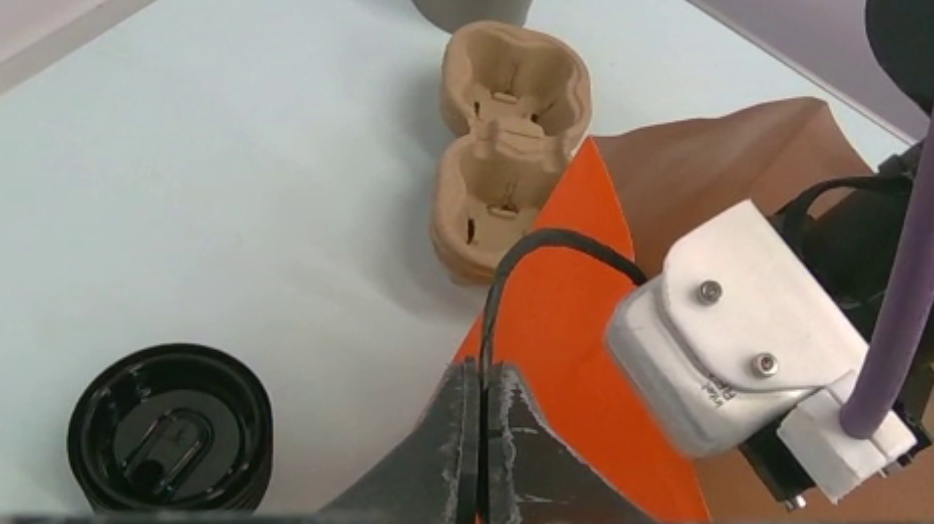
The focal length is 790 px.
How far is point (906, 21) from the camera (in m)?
0.165
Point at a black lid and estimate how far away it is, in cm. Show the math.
Position in the image: (171, 430)
Edge pixels: (69, 426), (272, 426)
Size in pixels = 272 − 69 = 203 px
Actual size ≈ 9.0 cm
Distance = focal length × actual size / size in pixels = 790 × 9.0 / 203 = 35.0 cm
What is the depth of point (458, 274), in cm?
48.3
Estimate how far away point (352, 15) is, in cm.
62.9
